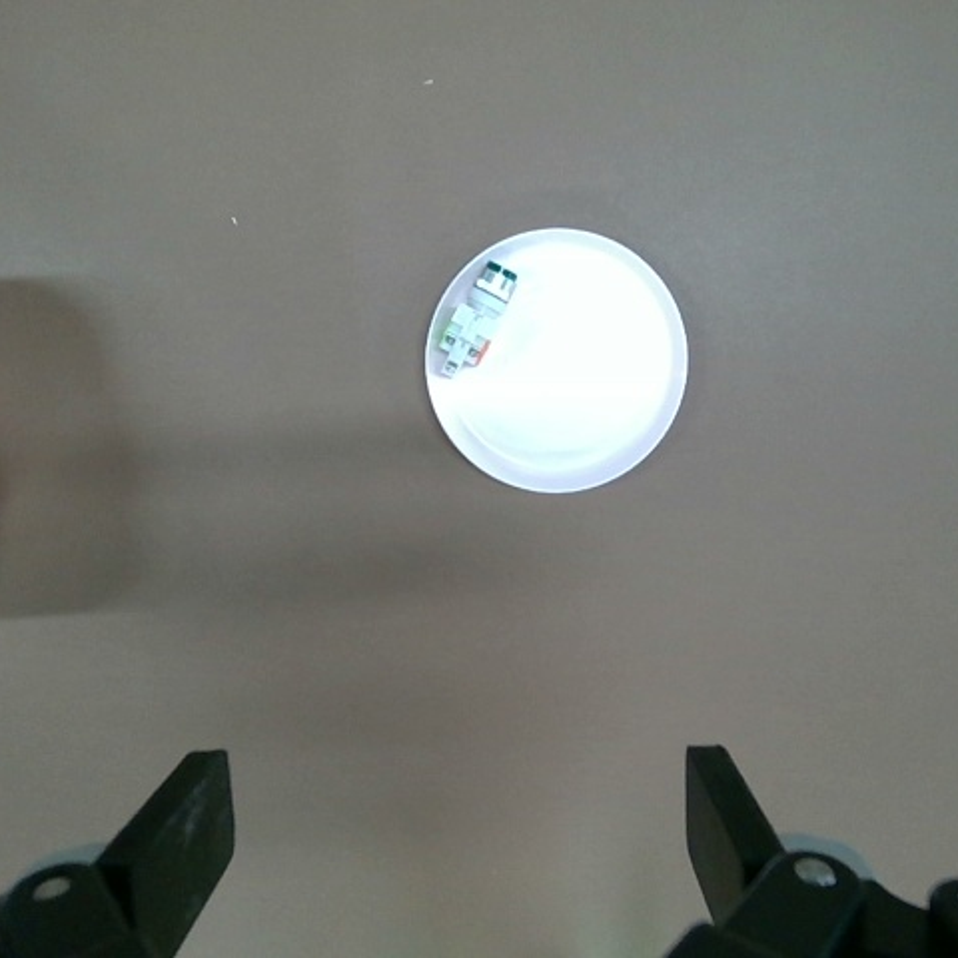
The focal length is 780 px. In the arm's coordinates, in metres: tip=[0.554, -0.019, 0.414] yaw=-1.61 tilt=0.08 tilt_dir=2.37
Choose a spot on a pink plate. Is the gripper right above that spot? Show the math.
Pink plate: at (565, 410)
Spot straight below the gripper: (518, 466)
Offset right in the picture ≈ 0.034 m
Offset up in the picture ≈ 0.040 m
Picture right, in the arm's axes = (cos(yaw), sin(yaw)) = (cos(-1.61), sin(-1.61)) = (-0.039, -0.999)
Picture up, in the arm's axes = (-sin(yaw), cos(yaw)) = (0.999, -0.039)
Move = offset right · picture right + offset up · picture up = 0.034 · (-0.039, -0.999) + 0.040 · (0.999, -0.039) = (0.039, -0.036) m
Target = tip + move = (0.554, -0.019) + (0.039, -0.036) = (0.593, -0.055) m
Distance to move = √(0.039² + (-0.036)²) = 0.053 m
Lined up (within 0.02 m)? 0.053 ≥ 0.02, so no
